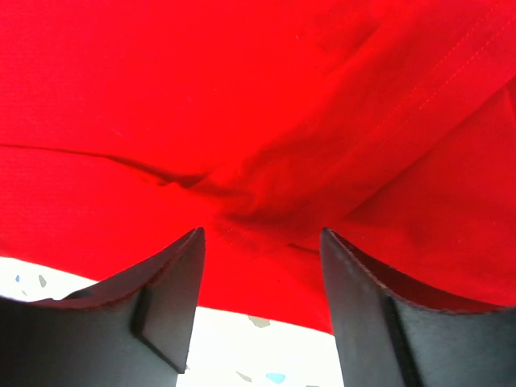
Query: Measure how far the red cloth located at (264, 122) is from the gripper's fingertips. I need it in centimeters.
Result: Approximately 5.7 cm.
